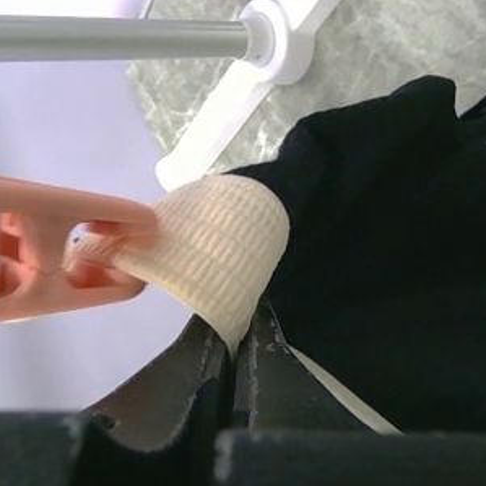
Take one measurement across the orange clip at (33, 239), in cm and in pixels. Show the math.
Physical size ≈ 2.1 cm
Edge pixels: (22, 319), (41, 186)
Size in the image = √((41 - 22)² + (319 - 186)²) = 134 px
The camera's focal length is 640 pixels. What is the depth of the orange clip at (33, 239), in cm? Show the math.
Distance = focal length · physical size / size in the image = 640 · 2.1 / 134 = 10.0 cm
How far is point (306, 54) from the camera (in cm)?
43.0
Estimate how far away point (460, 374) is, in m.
0.275
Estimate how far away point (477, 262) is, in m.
0.277
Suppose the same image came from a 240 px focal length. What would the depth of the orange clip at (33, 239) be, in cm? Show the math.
Distance = focal length · physical size / size in the image = 240 · 2.1 / 134 = 3.8 cm
